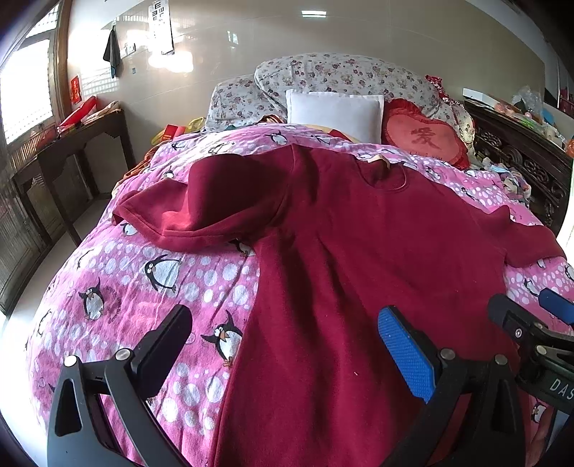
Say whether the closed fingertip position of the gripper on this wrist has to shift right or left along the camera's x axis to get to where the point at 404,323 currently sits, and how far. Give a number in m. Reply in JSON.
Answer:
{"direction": "right", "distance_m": 0.054}

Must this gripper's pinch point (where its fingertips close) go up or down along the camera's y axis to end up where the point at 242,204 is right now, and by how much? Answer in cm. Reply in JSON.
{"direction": "up", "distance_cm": 8.4}

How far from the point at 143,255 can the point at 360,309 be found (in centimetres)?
27.2

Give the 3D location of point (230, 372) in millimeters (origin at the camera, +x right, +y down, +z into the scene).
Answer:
(-49, 116, 168)

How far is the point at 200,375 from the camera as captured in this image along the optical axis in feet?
0.54

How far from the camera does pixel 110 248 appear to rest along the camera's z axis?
0.24 metres

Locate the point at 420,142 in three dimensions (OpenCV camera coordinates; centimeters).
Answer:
(52.9, -38.9, 67.6)

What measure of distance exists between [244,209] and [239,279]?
0.09 m

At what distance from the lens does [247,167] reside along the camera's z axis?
295mm

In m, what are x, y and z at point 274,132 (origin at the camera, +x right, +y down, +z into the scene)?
(-0.024, -0.239, 0.442)

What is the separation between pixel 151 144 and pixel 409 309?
1.82 meters

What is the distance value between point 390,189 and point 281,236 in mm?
187

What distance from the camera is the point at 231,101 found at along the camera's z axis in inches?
33.23

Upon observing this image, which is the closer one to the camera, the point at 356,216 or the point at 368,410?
the point at 368,410

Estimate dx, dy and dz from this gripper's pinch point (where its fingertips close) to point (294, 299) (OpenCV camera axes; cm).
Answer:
(0.9, 2.1, 7.9)

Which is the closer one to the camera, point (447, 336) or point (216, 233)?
point (447, 336)

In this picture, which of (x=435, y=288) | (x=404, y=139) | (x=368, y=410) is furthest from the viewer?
(x=404, y=139)

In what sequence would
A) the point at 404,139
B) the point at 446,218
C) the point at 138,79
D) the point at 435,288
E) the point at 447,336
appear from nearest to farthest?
1. the point at 447,336
2. the point at 435,288
3. the point at 446,218
4. the point at 404,139
5. the point at 138,79

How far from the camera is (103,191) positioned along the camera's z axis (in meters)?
1.66

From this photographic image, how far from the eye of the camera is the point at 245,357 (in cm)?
17.2

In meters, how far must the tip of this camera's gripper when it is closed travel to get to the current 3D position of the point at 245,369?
0.09

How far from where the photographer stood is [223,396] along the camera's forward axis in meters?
0.15

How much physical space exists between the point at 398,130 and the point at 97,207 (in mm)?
2361

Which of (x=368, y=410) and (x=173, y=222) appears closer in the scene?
(x=368, y=410)

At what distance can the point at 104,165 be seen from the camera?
145.2cm

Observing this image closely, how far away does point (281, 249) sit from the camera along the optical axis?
0.26 metres

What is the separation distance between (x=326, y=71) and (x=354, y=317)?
978 millimetres
